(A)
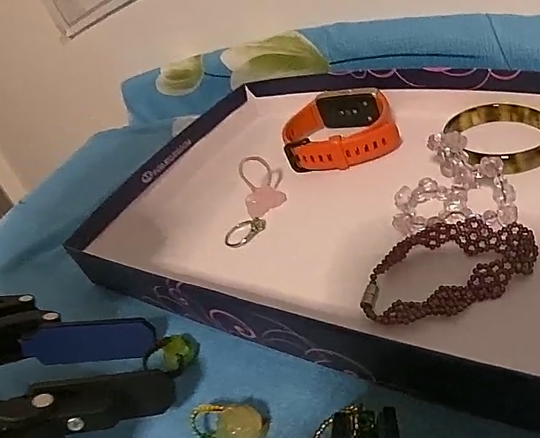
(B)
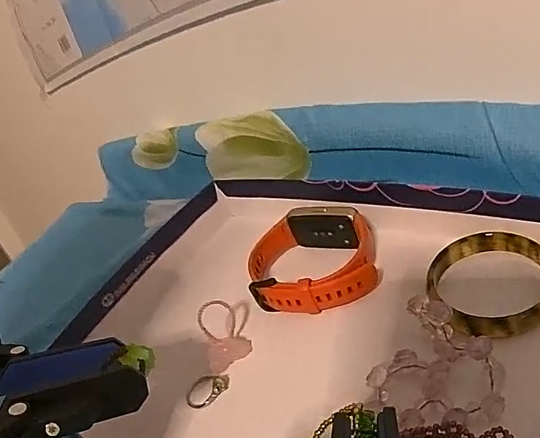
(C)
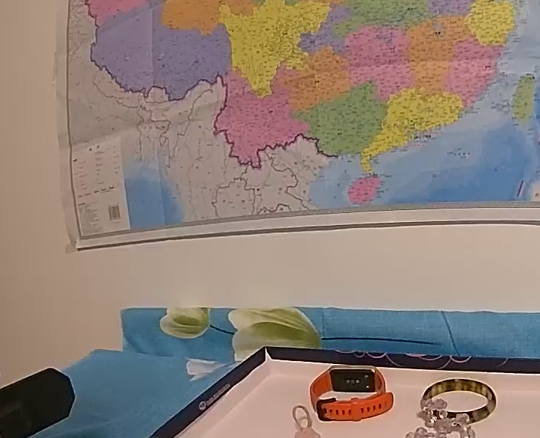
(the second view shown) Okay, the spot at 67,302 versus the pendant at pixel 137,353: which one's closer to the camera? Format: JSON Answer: {"answer": "pendant at pixel 137,353"}
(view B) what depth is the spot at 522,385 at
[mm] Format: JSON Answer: {"answer_mm": 141}
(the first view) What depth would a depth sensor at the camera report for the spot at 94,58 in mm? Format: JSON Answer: {"answer_mm": 619}
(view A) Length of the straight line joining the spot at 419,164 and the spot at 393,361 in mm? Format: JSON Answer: {"answer_mm": 133}
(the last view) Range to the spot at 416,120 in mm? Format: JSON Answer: {"answer_mm": 439}
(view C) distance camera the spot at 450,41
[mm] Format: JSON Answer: {"answer_mm": 410}
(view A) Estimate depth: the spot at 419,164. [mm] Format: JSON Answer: {"answer_mm": 225}
